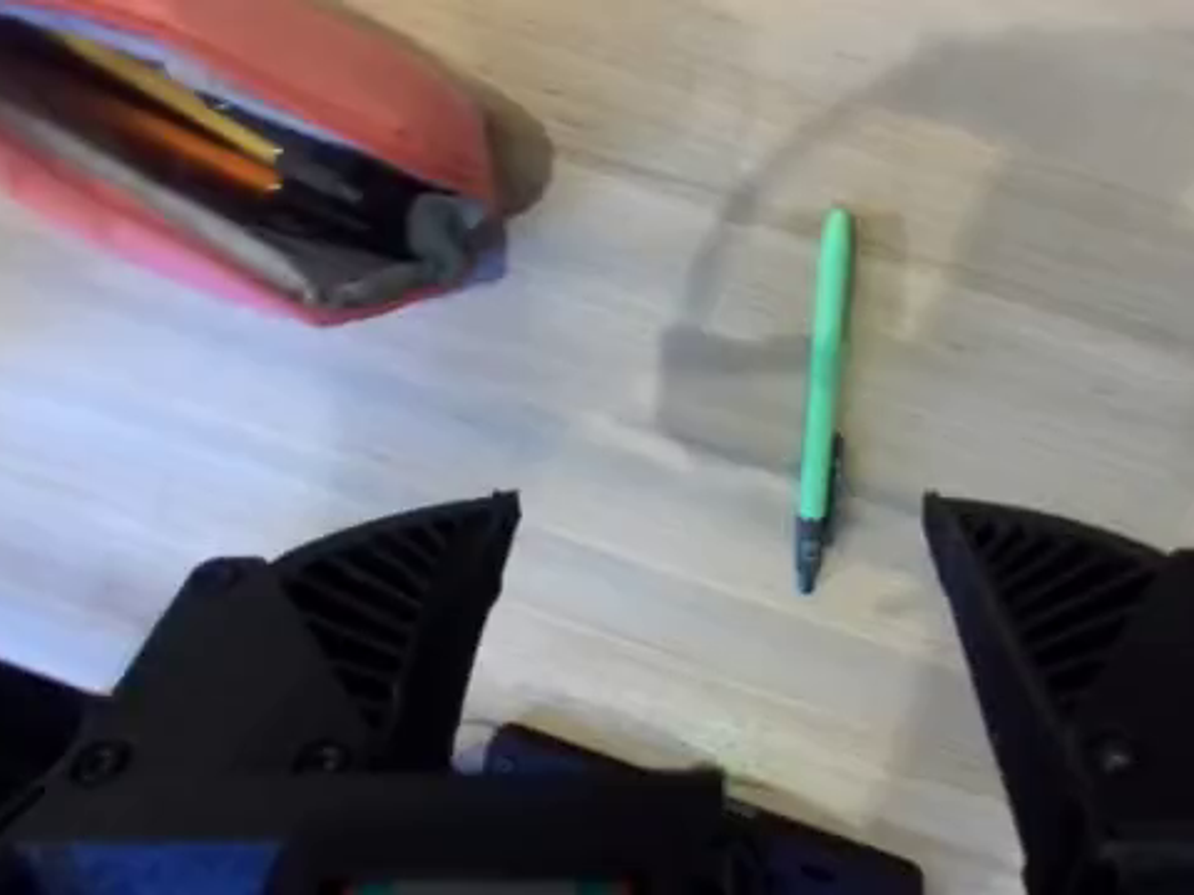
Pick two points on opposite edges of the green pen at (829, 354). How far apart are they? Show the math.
True size ~ 14.7 cm
Edges: (810, 593), (841, 209)
Size in the image = sqrt((841 - 810)**2 + (593 - 209)**2) = 385 px
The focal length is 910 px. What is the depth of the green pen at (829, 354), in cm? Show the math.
Distance from the camera = focal length * true size / size in the image = 910 * 14.7 / 385 = 34.7 cm
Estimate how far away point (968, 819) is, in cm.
38.7
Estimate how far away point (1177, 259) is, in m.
0.302
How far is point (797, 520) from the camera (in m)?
0.351
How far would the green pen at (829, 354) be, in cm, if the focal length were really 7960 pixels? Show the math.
Distance from the camera = focal length * true size / size in the image = 7960 * 14.7 / 385 = 303.9 cm
